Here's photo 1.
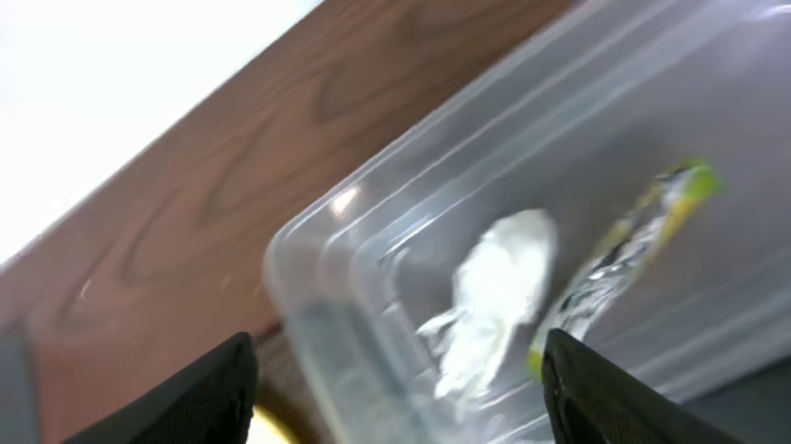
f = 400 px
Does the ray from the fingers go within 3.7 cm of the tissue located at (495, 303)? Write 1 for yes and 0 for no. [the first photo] 0
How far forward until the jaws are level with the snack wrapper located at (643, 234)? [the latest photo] Around 10.5 cm.
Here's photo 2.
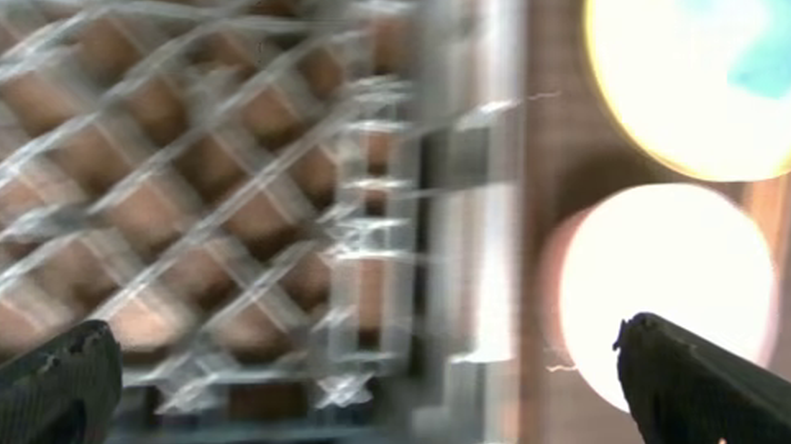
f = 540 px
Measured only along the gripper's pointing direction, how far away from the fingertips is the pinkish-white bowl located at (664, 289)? Around 15.4 cm.
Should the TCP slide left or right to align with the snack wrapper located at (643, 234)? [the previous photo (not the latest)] Right.
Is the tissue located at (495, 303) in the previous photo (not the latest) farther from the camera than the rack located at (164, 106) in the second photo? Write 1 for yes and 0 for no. 0
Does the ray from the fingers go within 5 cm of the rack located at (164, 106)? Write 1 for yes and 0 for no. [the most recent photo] 0
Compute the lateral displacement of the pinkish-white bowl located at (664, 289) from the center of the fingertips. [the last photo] Right: 16.2 cm.
